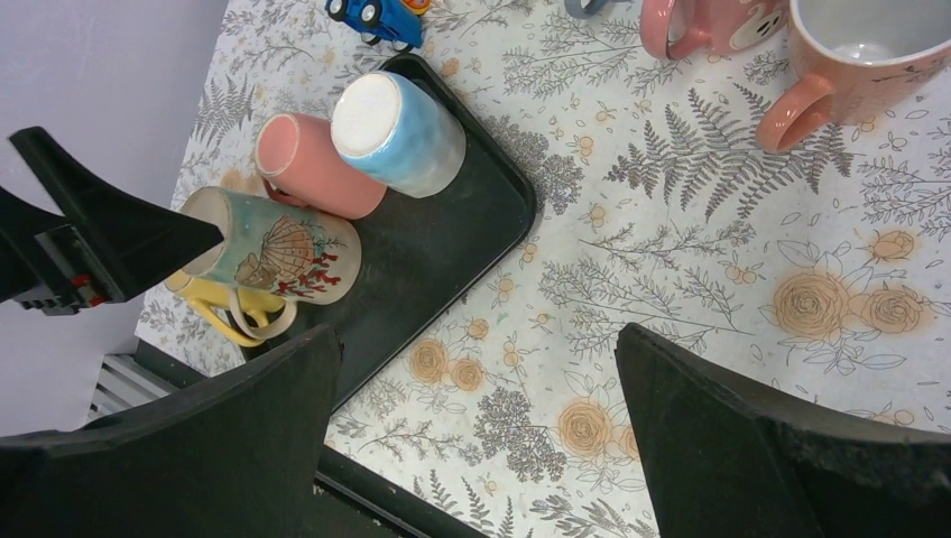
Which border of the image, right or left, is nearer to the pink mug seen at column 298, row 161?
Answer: left
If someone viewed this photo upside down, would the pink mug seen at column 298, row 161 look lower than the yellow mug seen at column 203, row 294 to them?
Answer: yes
